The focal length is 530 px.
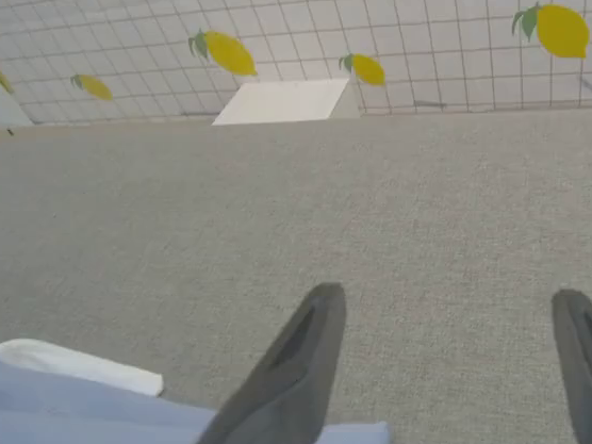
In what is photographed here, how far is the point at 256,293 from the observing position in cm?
30.6

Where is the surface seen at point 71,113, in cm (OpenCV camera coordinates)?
(-44.8, -22.1, 123.1)

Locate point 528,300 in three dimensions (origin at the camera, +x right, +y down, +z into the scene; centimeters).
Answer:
(11.4, 3.9, 24.2)

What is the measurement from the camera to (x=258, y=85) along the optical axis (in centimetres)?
98.7

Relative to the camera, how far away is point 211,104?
107.2cm

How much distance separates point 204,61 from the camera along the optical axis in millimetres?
1004

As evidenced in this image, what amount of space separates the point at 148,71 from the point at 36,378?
2.838 ft

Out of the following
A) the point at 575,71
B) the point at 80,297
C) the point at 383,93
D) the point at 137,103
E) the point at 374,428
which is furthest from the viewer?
the point at 137,103

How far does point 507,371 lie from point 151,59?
966 millimetres

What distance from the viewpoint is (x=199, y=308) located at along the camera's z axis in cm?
31.2

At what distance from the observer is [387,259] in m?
0.292

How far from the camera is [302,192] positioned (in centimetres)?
36.4

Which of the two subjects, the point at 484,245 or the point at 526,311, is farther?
the point at 484,245

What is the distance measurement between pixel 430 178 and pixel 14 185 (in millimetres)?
362

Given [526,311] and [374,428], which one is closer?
[374,428]

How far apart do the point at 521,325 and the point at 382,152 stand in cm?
17.7

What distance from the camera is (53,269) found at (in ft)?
1.273

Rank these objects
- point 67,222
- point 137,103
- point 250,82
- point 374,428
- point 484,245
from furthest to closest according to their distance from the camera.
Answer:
point 137,103 > point 250,82 > point 67,222 > point 484,245 > point 374,428

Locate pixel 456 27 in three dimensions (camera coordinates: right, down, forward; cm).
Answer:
(23.9, -29.5, 77.3)

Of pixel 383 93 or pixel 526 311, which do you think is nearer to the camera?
pixel 526 311

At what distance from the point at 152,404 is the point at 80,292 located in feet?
0.397

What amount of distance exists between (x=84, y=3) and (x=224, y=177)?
0.757 metres

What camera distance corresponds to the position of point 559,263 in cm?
25.1
